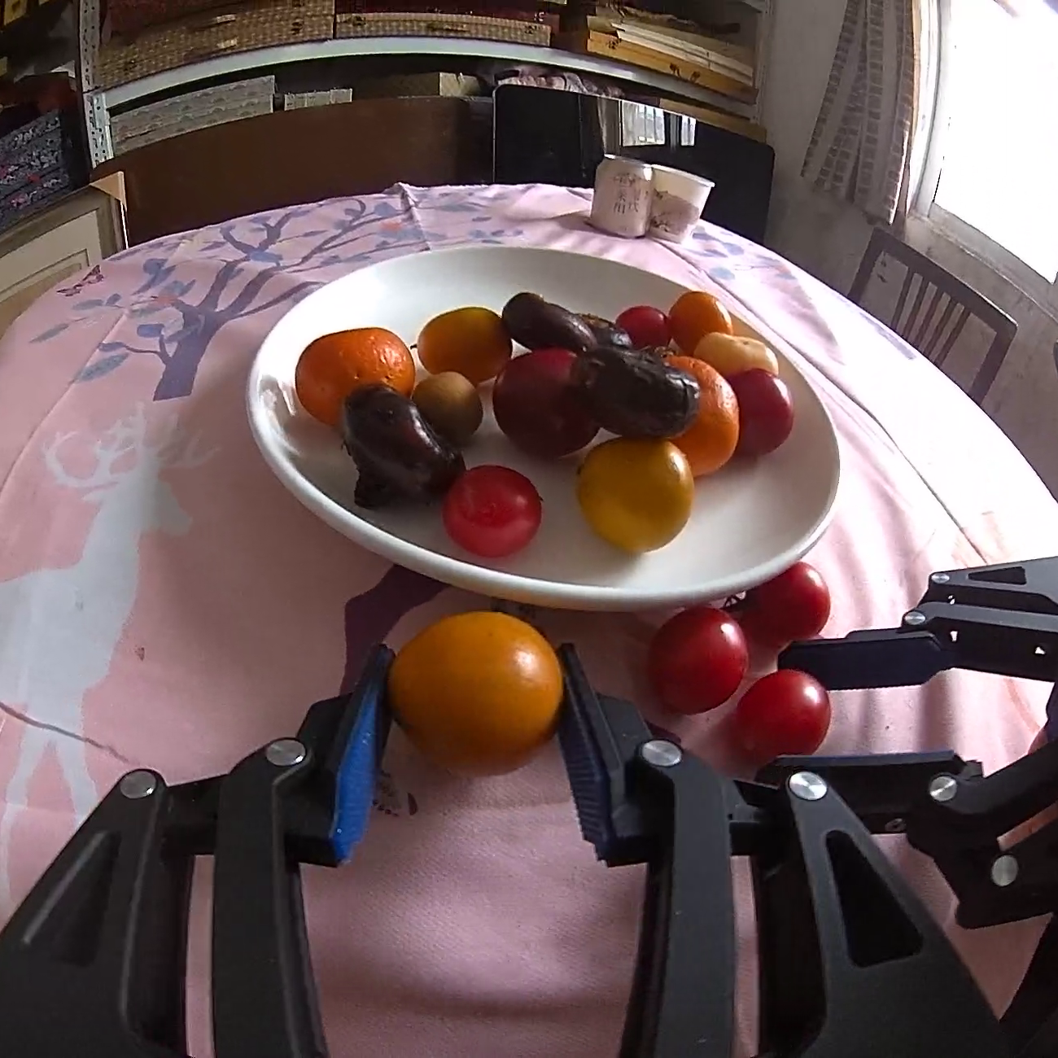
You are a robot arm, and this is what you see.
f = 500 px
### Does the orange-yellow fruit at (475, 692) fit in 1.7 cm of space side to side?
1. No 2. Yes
1

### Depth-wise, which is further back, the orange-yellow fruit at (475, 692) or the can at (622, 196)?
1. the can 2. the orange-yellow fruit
1

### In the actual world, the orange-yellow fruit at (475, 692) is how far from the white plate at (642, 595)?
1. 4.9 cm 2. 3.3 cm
1

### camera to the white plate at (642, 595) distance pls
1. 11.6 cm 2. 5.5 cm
1

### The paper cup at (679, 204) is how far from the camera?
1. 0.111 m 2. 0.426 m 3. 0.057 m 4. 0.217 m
2

